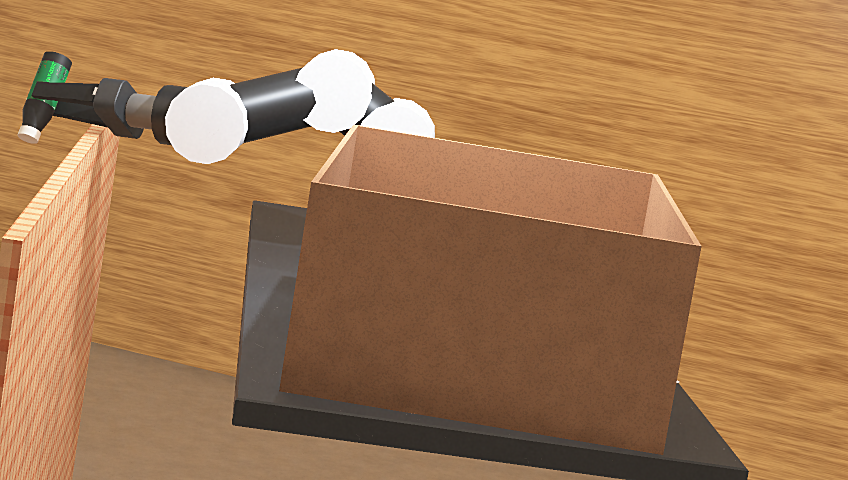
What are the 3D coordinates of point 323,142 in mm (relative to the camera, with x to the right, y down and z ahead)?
(-265, -257, 5480)

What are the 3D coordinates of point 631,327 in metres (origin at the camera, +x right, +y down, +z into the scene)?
(0.211, 0.089, 2.111)

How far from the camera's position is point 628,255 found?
6.890 ft

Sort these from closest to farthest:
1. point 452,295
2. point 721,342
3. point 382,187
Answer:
point 452,295 → point 382,187 → point 721,342

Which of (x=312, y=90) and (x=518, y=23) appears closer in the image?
(x=312, y=90)

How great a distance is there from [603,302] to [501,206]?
0.603 metres

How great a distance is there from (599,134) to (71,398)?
237.0 cm

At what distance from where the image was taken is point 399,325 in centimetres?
212.0

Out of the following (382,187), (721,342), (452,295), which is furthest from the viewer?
(721,342)

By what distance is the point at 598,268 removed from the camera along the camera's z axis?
2.103m

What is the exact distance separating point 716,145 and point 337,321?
313.3 cm

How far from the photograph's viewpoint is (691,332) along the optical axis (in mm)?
5198

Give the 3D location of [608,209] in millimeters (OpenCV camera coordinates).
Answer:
(239, -40, 2691)

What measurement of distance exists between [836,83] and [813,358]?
67.6 cm

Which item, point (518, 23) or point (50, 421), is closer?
point (50, 421)

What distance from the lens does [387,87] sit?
5405 millimetres

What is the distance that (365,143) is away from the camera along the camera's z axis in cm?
269.0

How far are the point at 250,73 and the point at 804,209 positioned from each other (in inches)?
59.51

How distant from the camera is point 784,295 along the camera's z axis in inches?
201.22

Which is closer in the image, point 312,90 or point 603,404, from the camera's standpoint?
point 603,404

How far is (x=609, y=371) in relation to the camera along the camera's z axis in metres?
2.119

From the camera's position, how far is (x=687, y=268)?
6.890 feet

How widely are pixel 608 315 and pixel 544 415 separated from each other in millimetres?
123
